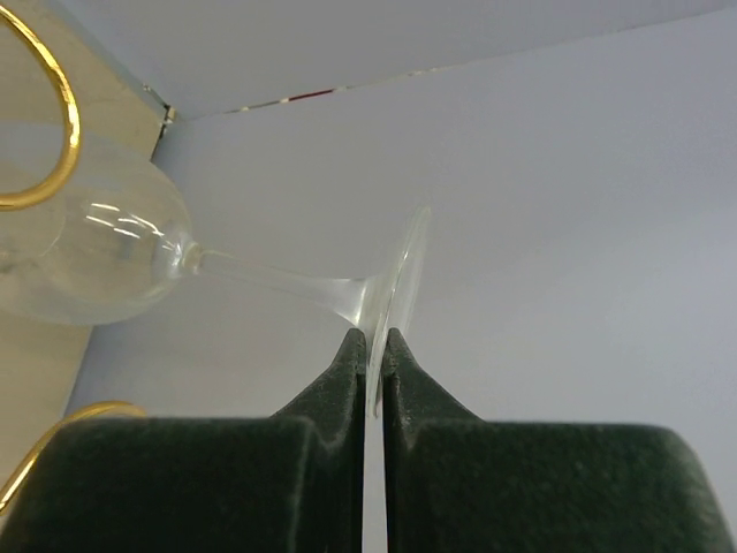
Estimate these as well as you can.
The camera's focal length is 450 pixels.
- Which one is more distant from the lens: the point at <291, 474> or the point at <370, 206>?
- the point at <370, 206>
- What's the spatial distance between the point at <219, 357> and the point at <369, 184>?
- about 22.5 cm
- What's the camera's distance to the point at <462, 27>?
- about 44.8 cm
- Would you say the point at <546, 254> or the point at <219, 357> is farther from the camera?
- the point at <219, 357>
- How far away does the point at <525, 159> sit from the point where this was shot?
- about 41.4 cm
